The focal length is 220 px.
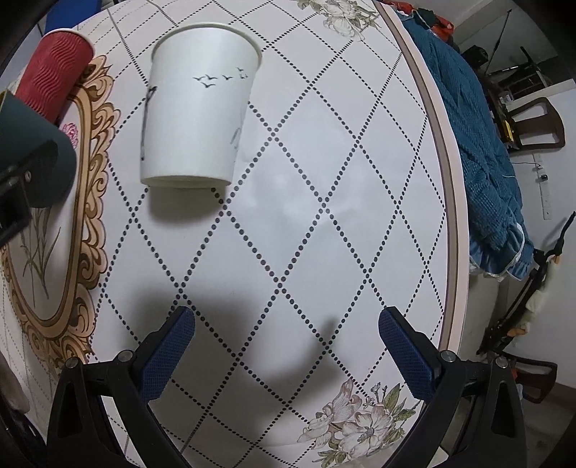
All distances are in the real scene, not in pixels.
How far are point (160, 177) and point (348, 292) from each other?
0.14 meters

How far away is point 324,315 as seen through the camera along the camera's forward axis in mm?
157

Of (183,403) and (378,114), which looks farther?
(378,114)

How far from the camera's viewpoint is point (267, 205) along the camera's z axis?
0.15m

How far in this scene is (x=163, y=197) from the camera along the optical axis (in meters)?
0.13

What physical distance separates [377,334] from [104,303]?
22.3 centimetres

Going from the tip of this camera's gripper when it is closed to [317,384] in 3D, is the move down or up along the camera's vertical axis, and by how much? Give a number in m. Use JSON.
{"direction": "down", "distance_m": 0.079}

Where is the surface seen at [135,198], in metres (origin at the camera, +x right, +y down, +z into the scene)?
(-0.106, -0.033, 0.129)

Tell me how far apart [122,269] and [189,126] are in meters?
0.11

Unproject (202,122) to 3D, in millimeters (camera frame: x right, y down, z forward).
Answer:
(-38, -56, 87)

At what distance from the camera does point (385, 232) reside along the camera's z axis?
16.6 centimetres

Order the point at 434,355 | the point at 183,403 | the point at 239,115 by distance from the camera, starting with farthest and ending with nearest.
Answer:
the point at 183,403 → the point at 239,115 → the point at 434,355

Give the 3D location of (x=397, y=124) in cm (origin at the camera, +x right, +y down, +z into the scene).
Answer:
(10.6, -11.4, 17.0)

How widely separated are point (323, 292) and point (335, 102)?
0.509 ft

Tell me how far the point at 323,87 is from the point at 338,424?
1.033ft

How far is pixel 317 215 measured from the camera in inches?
6.08

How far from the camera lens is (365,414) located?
169 mm

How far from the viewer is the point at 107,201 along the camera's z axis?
0.406 feet

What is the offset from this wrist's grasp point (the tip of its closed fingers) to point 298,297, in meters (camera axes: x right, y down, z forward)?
(0.008, 0.000, 0.023)

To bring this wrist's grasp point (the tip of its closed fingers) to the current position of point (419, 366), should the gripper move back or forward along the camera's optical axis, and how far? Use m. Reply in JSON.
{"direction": "back", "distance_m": 0.066}

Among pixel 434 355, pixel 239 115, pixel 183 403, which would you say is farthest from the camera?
pixel 183 403

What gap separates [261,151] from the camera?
0.15m

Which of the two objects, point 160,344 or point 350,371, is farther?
point 350,371

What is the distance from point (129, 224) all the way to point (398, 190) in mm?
213

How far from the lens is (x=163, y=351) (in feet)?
0.24

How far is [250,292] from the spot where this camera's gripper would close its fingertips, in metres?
0.03

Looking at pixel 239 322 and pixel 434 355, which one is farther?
pixel 239 322
